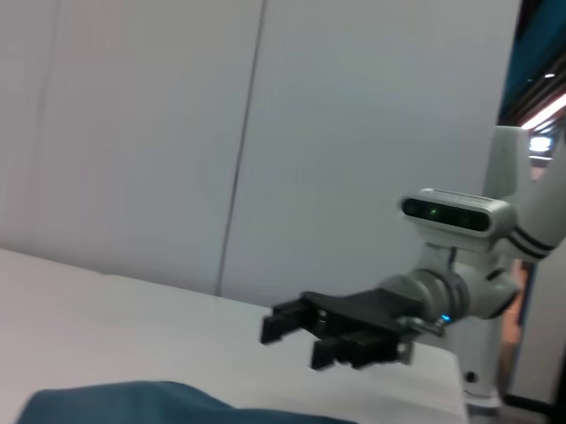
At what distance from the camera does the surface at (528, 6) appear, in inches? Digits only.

154.6

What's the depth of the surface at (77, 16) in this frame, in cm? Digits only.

96.1

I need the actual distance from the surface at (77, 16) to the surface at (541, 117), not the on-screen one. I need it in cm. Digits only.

392.6

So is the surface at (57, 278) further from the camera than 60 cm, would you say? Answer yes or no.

Yes

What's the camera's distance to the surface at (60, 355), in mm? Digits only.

539

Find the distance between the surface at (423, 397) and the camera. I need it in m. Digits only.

0.582

